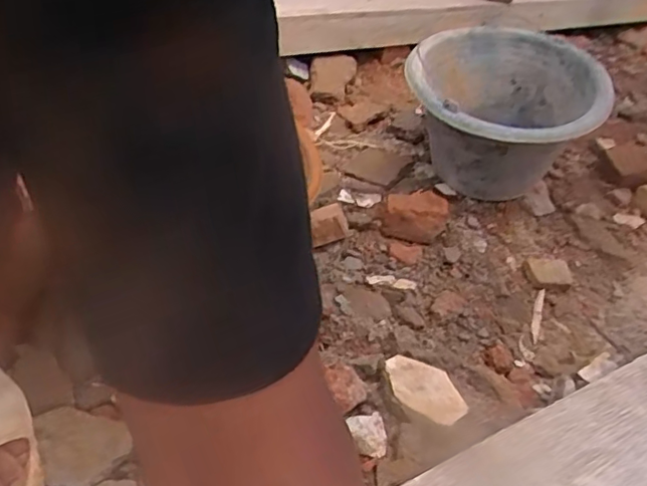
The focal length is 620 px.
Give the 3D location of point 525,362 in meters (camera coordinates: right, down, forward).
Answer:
(0.219, 0.130, 0.669)

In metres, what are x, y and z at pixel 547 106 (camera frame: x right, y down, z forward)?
(0.331, -0.202, 0.915)

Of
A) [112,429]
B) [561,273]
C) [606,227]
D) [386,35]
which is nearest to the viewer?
[112,429]

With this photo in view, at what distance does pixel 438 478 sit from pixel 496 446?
0.060 meters

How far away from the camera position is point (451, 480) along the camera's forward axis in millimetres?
434

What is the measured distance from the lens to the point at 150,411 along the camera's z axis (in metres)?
0.198

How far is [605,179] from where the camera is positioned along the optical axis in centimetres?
97.6

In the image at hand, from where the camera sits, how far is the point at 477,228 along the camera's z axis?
83.8cm

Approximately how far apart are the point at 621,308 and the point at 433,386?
0.305 meters

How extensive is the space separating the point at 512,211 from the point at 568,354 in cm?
26.3

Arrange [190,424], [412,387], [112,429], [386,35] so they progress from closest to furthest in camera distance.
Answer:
1. [190,424]
2. [112,429]
3. [412,387]
4. [386,35]

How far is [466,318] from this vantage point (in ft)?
2.290

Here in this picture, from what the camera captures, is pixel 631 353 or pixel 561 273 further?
pixel 561 273

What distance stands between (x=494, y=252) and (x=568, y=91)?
266 millimetres

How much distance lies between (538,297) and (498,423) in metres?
0.206

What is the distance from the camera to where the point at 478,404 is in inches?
24.00

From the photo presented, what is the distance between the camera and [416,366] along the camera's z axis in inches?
24.78

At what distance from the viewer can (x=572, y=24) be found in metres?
1.497

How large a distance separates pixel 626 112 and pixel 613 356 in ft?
2.352

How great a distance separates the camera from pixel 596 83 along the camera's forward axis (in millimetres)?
808

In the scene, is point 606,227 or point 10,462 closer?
point 10,462

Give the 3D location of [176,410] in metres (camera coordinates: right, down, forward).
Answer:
(-0.046, 0.052, 0.194)

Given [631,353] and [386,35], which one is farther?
[386,35]
